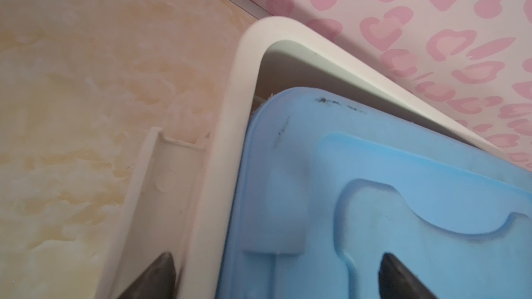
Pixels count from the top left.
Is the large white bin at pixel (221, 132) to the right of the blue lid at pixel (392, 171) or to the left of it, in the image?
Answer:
Left.
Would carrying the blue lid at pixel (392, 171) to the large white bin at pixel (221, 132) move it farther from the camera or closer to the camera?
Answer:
Closer.
